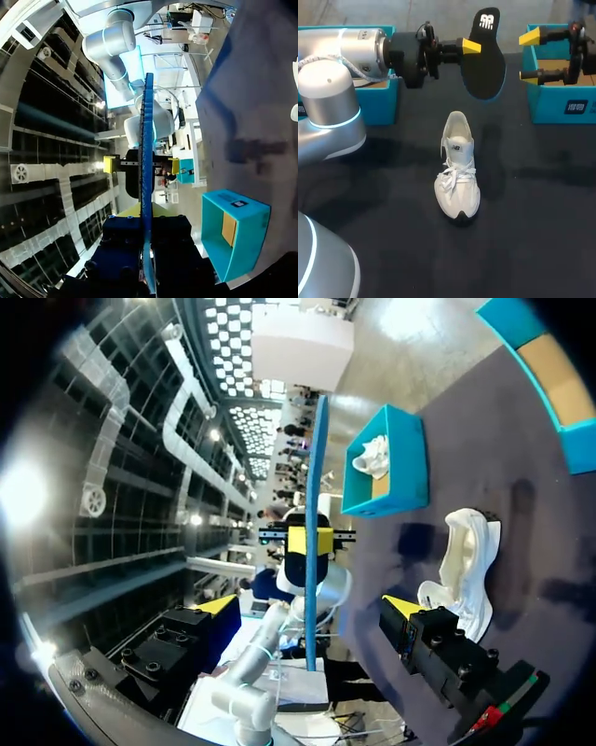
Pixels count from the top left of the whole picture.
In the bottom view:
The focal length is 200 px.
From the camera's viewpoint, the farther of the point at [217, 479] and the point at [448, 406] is the point at [217, 479].
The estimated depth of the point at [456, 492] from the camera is 1.2 feet.
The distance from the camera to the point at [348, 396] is 12.5 feet.
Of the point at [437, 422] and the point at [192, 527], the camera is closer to the point at [437, 422].
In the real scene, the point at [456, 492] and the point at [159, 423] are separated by 20.3 feet, point to point.
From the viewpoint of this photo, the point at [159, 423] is 11.8 feet away.
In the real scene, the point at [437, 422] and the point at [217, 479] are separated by 26.1 feet, point to point.
